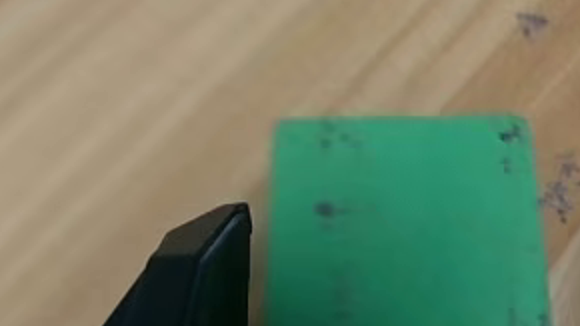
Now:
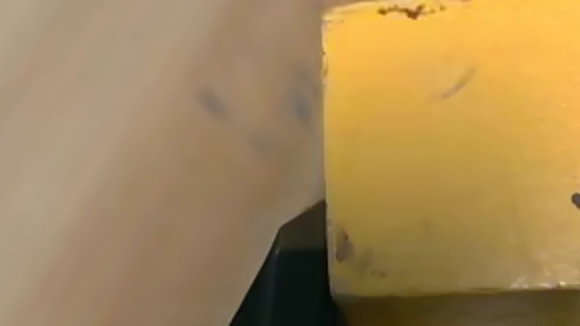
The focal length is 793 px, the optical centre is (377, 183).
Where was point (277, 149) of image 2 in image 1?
hidden
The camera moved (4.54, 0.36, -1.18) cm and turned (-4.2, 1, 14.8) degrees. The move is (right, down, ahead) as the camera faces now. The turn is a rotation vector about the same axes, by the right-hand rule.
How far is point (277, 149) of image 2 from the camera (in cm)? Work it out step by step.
Match in image 1: hidden, so can't triangulate
Estimated depth ≈ 16.2 cm
